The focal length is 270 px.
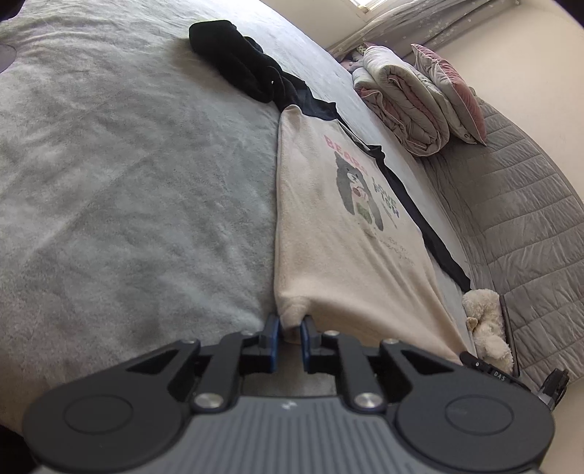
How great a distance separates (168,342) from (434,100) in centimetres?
133.7

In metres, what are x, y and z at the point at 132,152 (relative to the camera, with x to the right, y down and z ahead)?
(-0.095, -0.064, 0.138)

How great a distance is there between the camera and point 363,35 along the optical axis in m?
1.68

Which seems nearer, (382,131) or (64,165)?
(64,165)

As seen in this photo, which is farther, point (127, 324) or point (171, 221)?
point (171, 221)

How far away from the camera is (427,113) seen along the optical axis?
100.3 centimetres

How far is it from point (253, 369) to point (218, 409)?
4.0 centimetres

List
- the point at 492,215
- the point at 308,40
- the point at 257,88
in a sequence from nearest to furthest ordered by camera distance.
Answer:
the point at 257,88 → the point at 492,215 → the point at 308,40

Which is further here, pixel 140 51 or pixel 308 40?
pixel 308 40

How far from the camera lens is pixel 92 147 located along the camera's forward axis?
0.12 metres

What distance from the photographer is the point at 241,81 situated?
0.27 meters

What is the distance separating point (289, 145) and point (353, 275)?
0.501 ft

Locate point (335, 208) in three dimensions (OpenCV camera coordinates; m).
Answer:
(0.049, -0.050, 0.278)

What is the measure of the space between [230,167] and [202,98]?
3.34 inches

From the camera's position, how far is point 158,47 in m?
0.20

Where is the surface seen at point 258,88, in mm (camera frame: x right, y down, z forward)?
(-37, -207, 288)

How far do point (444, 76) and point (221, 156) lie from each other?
1.29 metres

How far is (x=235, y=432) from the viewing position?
1.94 inches

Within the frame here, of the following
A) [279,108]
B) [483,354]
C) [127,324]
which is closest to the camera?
[127,324]

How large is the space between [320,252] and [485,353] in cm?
64.2

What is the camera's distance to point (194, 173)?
169mm

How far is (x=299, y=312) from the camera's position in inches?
6.00

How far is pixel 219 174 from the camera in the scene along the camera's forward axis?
0.19m
